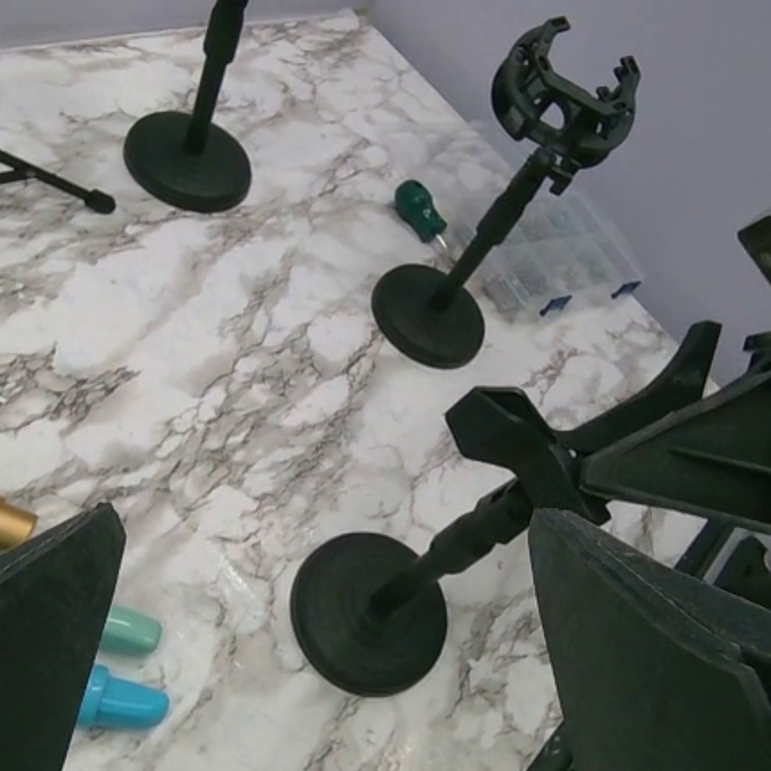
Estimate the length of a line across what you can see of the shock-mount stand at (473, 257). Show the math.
Actual size ≈ 23.7 cm
Edges: (415, 358), (573, 84)
Size in pixels = sqrt((573 - 415)^2 + (358 - 84)^2) = 316 px
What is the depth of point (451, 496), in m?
0.554
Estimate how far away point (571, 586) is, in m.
0.123
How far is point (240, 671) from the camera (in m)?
0.423
